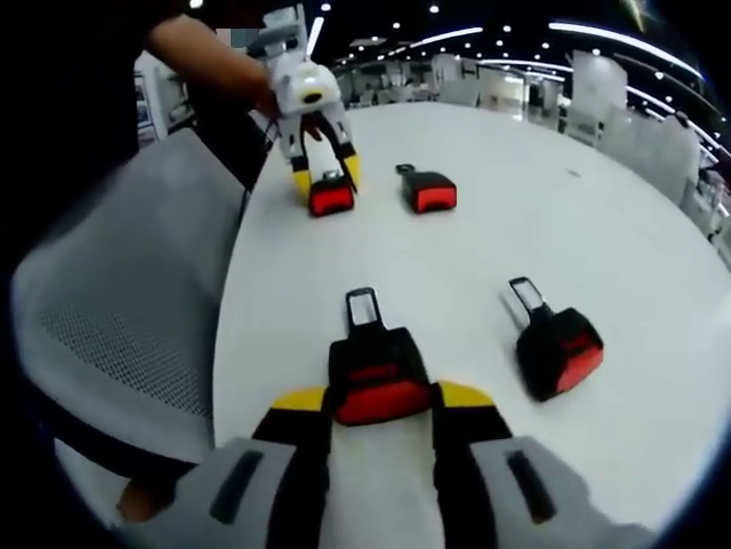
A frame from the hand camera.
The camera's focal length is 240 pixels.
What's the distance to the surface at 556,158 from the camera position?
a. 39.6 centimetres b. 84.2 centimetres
a

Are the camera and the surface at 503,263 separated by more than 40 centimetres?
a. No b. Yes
a

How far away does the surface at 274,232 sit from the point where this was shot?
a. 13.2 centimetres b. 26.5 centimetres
b

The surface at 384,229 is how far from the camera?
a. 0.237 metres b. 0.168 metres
a

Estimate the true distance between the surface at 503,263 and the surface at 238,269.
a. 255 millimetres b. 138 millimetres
a

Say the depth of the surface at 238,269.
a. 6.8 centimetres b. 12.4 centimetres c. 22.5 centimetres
c

